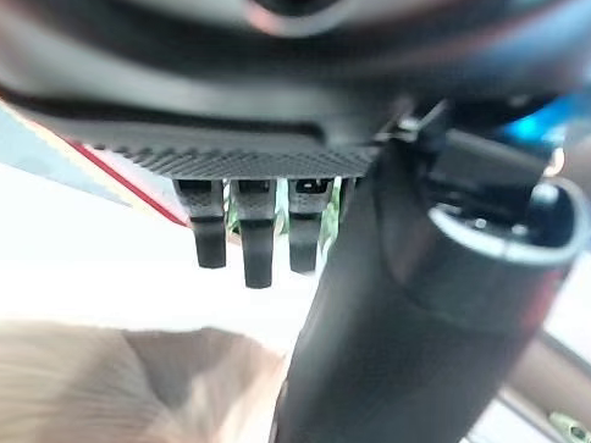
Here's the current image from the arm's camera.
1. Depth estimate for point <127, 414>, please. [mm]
103 mm.
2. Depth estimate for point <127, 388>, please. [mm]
109 mm.
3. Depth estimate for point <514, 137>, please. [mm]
54 mm.
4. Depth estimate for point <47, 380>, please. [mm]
97 mm.
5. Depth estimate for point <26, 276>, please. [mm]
174 mm.
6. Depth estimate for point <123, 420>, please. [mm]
101 mm.
